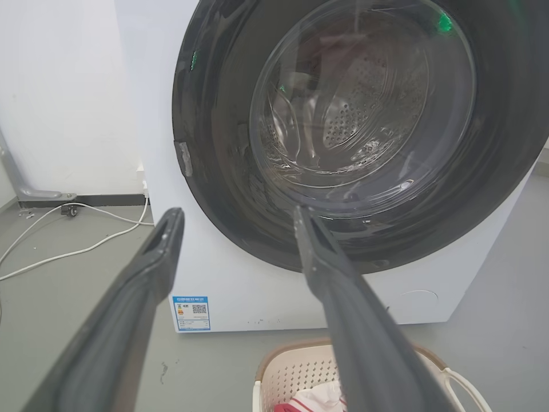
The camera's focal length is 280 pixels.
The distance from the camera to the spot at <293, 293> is 22.3 in.
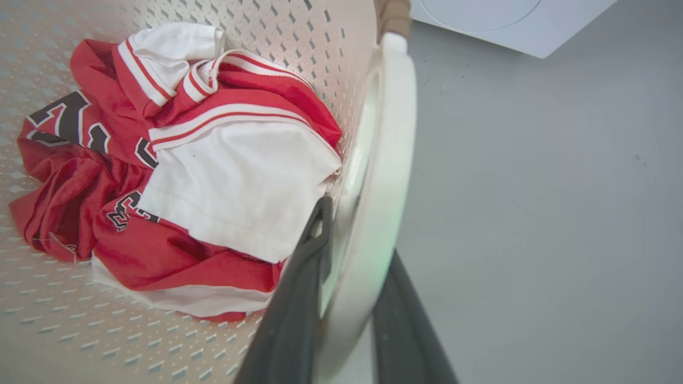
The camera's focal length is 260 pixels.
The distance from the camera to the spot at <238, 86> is 8.6 in.
